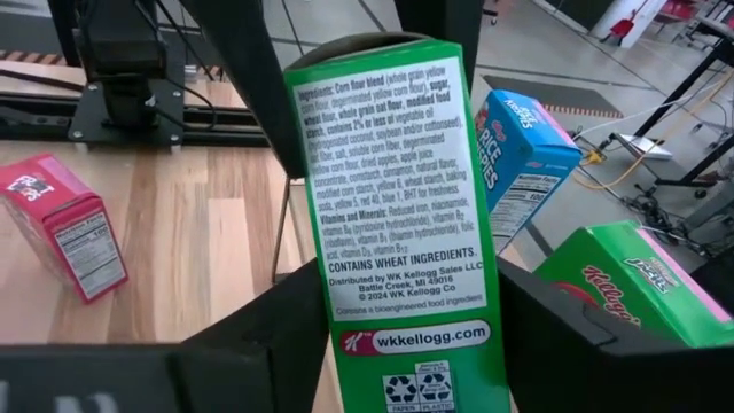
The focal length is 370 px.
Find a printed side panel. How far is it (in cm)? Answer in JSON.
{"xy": [390, 230], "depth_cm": 8.4}
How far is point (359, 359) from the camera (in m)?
0.089
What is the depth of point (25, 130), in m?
0.456
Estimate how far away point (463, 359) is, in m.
0.086
